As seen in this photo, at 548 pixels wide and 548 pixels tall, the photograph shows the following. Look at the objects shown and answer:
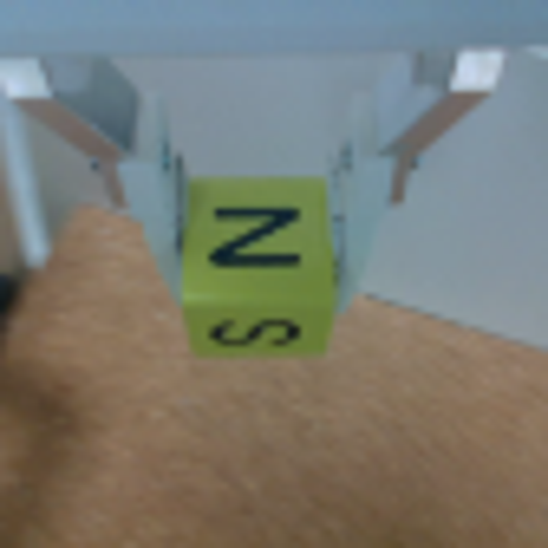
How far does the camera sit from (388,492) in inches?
17.23

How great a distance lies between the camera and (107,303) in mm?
488

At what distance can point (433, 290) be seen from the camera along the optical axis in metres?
0.51

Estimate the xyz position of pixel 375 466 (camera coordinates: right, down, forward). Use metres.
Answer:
(0.061, 0.124, 0.445)

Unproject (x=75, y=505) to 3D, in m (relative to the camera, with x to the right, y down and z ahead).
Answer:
(-0.122, 0.137, 0.412)

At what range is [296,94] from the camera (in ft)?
1.54

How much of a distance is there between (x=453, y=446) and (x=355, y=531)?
0.09 m

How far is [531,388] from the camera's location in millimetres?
488

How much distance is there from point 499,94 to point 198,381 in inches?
10.61

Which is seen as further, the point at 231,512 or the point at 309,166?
the point at 309,166

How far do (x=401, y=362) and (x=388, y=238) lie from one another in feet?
0.29

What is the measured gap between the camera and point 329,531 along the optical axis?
421mm

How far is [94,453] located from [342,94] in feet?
0.93

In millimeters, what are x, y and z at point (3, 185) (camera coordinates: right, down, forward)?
(-189, -61, 471)

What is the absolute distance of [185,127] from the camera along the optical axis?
48.8 centimetres

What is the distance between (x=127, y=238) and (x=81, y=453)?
0.17 m

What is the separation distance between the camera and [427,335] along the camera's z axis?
0.50 meters

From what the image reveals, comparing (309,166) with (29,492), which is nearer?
(29,492)

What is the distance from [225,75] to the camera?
18.41 inches

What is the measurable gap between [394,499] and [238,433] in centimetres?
10.7
